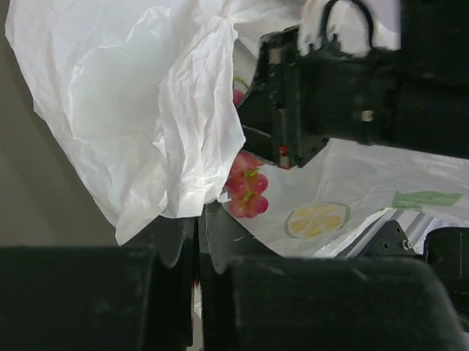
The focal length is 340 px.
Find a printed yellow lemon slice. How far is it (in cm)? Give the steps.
Position in the image: (317, 220)
Opposite edges: (285, 228), (348, 214)
Size in the image = √((348 - 285)² + (228 - 214)²) = 65 px
Real size ≈ 5.9 cm
Distance from the camera = focal length × real size / size in the image = 340 × 5.9 / 65 = 30.9 cm
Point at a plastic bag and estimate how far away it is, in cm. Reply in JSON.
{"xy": [112, 84], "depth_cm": 24.5}
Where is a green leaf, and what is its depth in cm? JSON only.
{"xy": [421, 198], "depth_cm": 28.1}
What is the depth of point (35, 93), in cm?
23.4
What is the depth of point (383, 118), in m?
0.20
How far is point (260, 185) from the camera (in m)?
0.34
